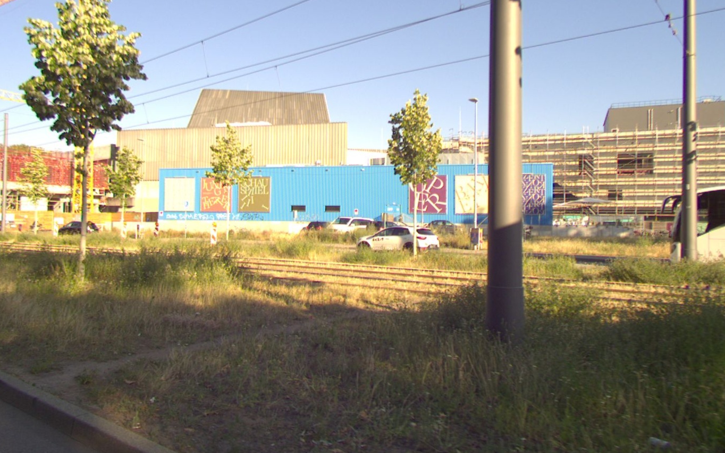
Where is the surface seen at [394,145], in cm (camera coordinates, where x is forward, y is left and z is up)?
(1953, -117, 290)

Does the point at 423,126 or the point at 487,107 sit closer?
the point at 487,107

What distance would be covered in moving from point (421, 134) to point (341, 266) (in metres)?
5.74

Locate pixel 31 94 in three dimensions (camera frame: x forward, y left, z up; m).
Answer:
(9.24, 6.06, 2.34)

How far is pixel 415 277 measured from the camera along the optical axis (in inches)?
532

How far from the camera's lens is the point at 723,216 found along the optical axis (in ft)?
67.1

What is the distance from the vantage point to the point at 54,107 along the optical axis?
963 cm

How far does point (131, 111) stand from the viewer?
9.66m

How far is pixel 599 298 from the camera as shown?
650cm

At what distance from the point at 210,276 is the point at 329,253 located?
1010cm

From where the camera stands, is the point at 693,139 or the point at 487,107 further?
the point at 693,139

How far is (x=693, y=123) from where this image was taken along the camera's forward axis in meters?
14.6

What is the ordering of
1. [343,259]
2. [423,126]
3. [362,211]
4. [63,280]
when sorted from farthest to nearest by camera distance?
[362,211]
[423,126]
[343,259]
[63,280]

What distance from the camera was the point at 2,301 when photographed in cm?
819

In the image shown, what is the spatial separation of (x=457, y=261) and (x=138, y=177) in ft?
72.4

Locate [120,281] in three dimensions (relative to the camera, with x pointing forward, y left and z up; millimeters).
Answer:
(9531, 4462, -993)

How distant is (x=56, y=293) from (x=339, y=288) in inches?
209

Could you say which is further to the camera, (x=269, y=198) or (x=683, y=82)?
(x=269, y=198)

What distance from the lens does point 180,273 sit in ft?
31.1

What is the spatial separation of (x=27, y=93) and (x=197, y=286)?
15.4 feet

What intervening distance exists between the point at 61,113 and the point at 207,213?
5941cm

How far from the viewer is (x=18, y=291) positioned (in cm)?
889

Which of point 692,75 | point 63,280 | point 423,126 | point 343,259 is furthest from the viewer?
point 423,126
